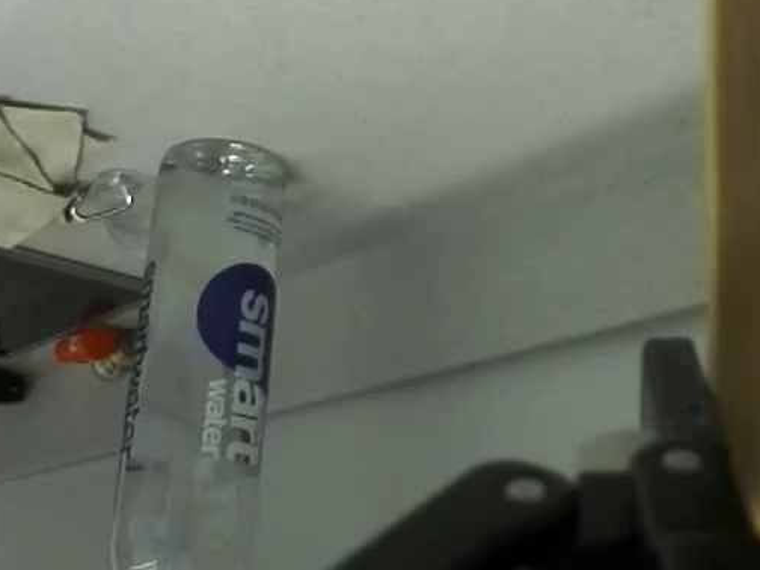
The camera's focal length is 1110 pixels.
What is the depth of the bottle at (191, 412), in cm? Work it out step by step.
Actual size ≈ 6.9 cm
Edges: (128, 405), (264, 421)
Size in the image = sqrt((264 - 128)^2 + (421 - 405)^2) = 137 px
Depth = focal length * actual size / size in the image = 1110 * 6.9 / 137 = 55.9 cm
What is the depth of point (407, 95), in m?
0.58
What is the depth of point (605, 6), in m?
0.50
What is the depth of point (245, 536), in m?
0.58
